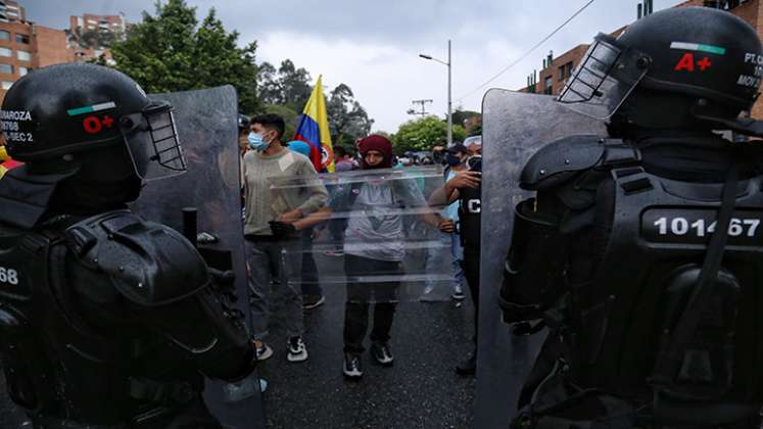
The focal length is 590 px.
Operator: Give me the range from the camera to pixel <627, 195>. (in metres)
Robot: 2.077 metres.
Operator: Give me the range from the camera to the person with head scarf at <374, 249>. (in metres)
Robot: 3.979 metres.
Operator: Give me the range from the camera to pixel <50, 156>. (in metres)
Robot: 2.207 metres.
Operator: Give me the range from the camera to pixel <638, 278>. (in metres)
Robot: 2.058 metres.
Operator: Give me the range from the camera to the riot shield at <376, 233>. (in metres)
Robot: 4.014 metres.
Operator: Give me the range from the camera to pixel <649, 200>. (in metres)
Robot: 2.063 metres.
